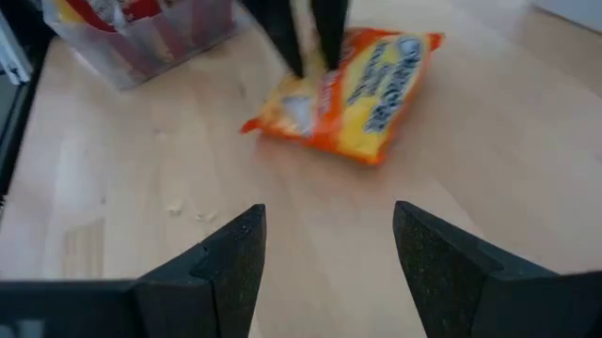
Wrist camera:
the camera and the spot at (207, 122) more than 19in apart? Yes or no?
No.
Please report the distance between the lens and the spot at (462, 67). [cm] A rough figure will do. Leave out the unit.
26
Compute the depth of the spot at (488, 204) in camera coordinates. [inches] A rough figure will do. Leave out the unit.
7
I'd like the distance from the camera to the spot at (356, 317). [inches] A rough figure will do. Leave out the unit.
6
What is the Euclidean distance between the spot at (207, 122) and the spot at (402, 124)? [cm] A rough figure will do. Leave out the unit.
17
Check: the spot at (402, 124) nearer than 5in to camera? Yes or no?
No.
